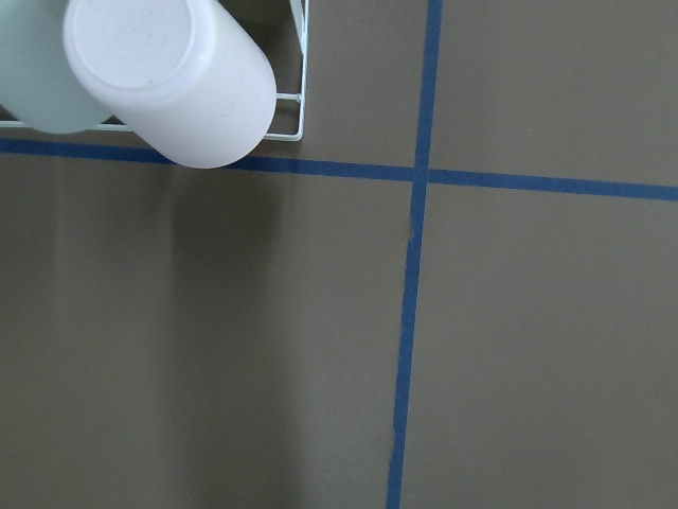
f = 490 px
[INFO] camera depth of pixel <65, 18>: 7 inches.
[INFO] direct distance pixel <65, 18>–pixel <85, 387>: 10 inches.
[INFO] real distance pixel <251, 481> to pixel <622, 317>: 11 inches.
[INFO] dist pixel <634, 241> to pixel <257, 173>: 11 inches.
